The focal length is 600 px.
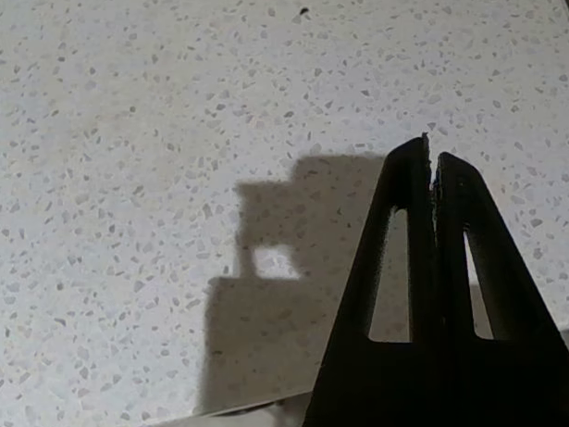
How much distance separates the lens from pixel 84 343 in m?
0.251

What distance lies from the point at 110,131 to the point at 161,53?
43 millimetres

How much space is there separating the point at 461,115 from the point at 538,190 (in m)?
0.047

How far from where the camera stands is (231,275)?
250 mm

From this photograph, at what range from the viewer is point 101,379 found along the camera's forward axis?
24.6 centimetres

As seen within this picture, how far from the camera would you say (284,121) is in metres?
0.265

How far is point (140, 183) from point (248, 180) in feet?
0.151

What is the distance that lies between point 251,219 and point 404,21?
116 millimetres

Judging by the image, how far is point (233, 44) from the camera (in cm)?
27.9

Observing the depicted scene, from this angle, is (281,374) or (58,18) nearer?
(281,374)

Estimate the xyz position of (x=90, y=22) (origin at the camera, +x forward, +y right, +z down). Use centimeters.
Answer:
(29.2, -8.9, -8.9)

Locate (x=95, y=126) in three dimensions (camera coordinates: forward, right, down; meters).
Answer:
(0.276, -0.081, -0.038)

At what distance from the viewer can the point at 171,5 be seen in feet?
0.949

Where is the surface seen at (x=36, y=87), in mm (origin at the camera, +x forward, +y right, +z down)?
(285, -110, -57)

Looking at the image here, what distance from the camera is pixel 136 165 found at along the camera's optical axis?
0.268m

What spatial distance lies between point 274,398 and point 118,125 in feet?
0.442

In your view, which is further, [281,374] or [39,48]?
[39,48]

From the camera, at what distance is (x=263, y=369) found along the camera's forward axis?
0.239 m

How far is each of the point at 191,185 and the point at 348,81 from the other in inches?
3.24

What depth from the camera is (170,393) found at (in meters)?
0.241
